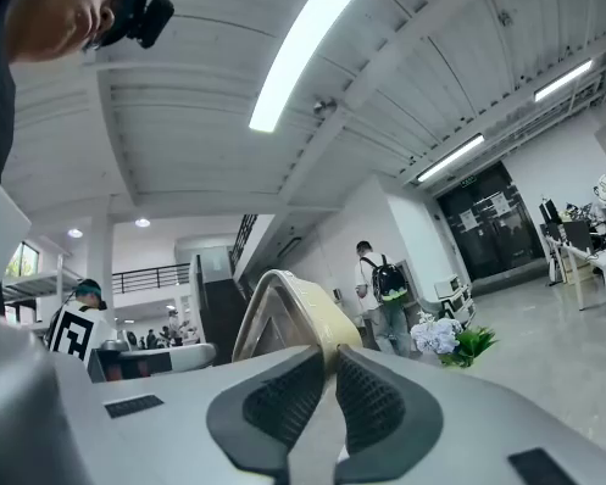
1. Give the depth of the point at (454, 219) relative to the camera. Use m.
4.14
2. Depth reading at the point at (389, 130) in m?
2.28
3. How far does the camera sit from the point at (235, 184) in m?
2.73
4. Verify: the point at (172, 291) has smaller depth from the camera than the point at (440, 245).
no
